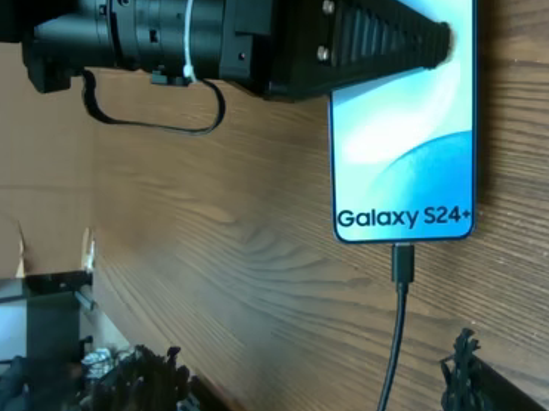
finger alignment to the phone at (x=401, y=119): 4 cm to the right, then 1 cm up
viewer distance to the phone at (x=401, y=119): 24 cm
